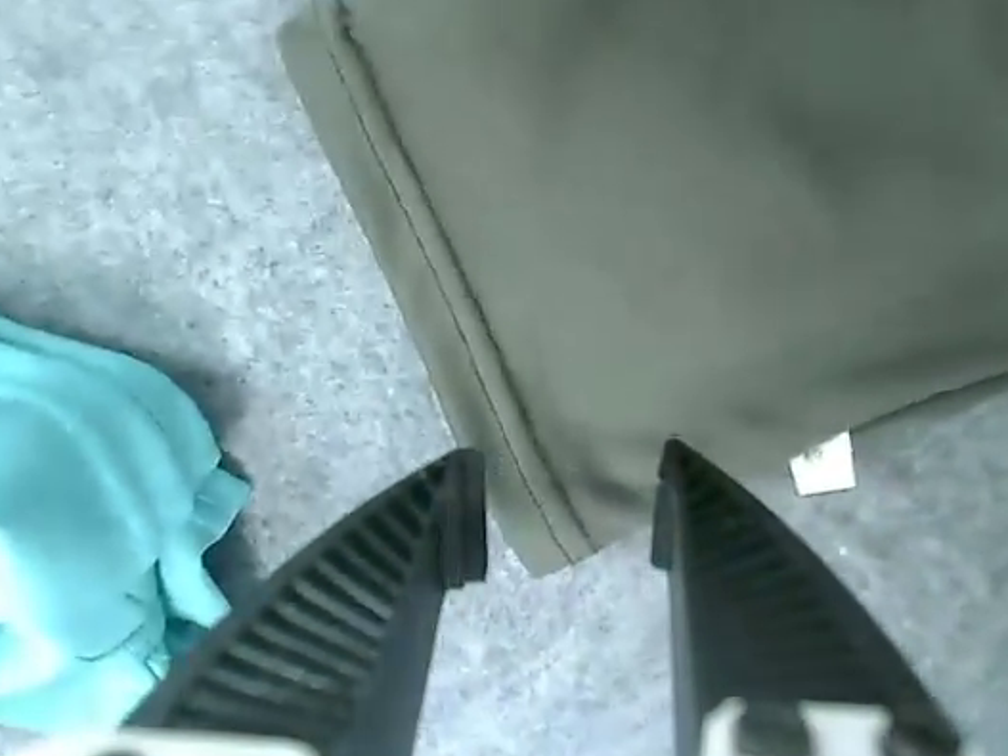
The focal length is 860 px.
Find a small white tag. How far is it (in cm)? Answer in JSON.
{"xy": [821, 467], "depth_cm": 23.5}
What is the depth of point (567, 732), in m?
0.259
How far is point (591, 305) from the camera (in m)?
0.232
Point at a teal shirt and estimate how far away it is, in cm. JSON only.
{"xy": [37, 502], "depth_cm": 19.5}
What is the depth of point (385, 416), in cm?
24.5
